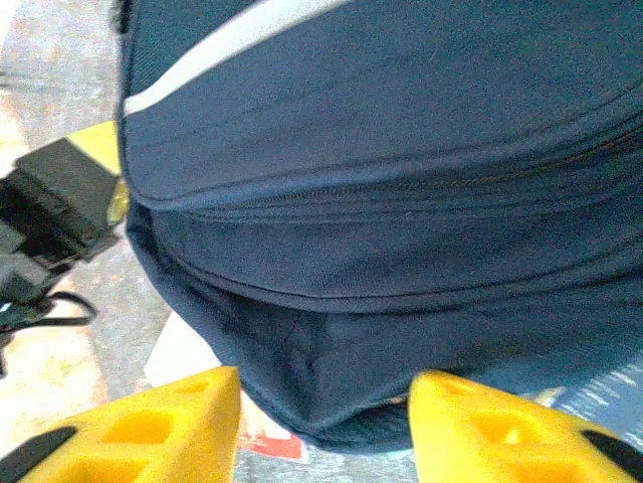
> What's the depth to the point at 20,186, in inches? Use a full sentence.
From where the picture was taken, the point at 20,186 is about 9.2 inches away.
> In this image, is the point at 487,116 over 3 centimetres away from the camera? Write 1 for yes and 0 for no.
1
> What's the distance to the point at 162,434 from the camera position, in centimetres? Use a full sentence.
The point at 162,434 lies at roughly 7.2 centimetres from the camera.
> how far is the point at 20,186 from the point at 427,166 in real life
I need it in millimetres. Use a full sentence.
A straight line from the point at 427,166 to the point at 20,186 would be 251 millimetres long.
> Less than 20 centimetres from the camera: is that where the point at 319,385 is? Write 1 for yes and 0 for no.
1
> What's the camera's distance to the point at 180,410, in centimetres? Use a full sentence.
The point at 180,410 appears at a camera distance of 7.0 centimetres.
